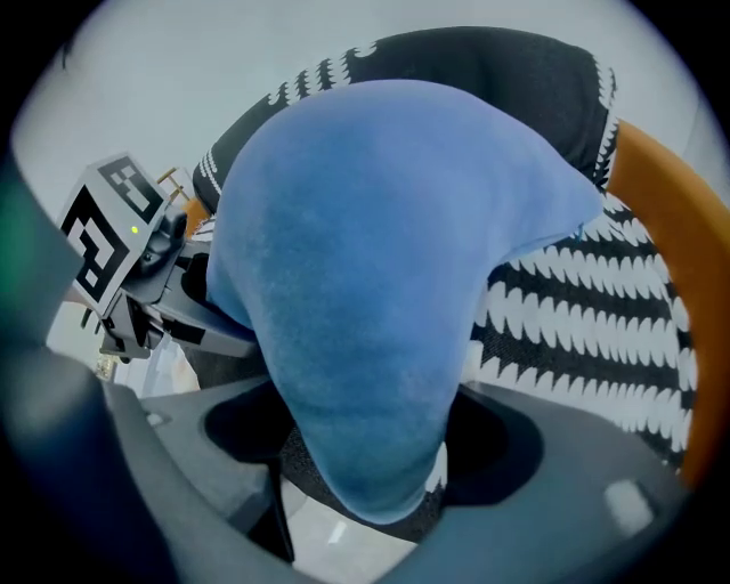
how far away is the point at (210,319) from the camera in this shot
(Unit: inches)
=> ~3.3 in
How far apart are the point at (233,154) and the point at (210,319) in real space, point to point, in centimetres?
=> ~66.2 cm
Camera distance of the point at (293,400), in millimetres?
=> ~60 mm
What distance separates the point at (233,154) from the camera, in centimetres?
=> ~39.8 cm
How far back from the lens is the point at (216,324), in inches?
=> ~3.4 in
